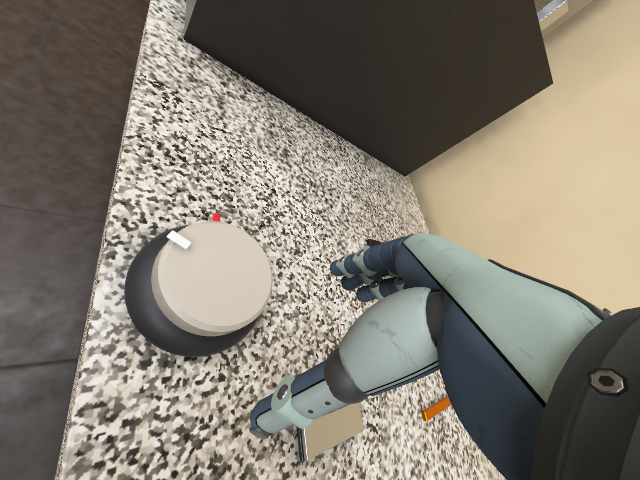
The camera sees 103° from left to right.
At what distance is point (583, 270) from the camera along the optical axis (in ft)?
1.763

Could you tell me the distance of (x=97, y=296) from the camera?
0.667 feet

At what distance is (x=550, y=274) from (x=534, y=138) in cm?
33.8

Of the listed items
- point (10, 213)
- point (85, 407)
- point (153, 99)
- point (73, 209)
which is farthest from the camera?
point (73, 209)

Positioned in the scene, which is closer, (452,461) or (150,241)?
(150,241)

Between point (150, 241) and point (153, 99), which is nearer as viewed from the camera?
point (150, 241)

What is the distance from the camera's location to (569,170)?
578mm

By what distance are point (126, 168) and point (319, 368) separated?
0.280 m

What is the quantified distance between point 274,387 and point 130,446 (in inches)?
4.86

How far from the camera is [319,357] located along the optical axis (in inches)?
12.68

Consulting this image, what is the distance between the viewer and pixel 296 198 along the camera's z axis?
415mm

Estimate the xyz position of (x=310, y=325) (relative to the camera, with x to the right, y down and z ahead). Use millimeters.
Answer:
(-12, 112, 332)

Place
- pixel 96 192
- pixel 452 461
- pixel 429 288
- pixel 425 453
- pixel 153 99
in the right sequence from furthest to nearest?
pixel 96 192
pixel 452 461
pixel 425 453
pixel 153 99
pixel 429 288

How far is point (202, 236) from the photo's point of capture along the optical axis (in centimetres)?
22.9

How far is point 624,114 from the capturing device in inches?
20.84

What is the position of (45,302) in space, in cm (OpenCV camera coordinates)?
(-84.5, 19.2, 78.3)

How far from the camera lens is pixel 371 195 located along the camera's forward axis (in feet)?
1.971

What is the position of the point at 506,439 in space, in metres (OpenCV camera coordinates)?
(0.036, 0.038, 0.048)

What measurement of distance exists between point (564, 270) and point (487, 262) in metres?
0.681

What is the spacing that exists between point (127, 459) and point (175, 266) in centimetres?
13.7

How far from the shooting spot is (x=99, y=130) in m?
1.085

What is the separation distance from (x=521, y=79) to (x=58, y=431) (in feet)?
4.777

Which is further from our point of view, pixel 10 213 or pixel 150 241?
pixel 10 213
